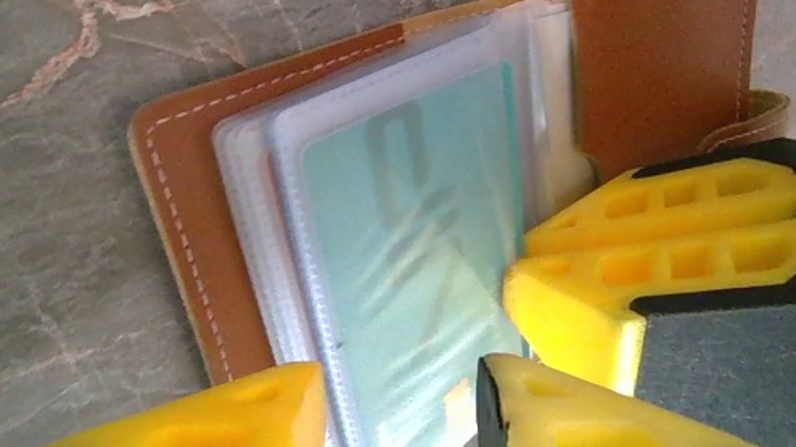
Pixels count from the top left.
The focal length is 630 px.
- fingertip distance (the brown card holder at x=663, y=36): 12 centimeters
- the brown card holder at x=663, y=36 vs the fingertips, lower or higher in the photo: higher
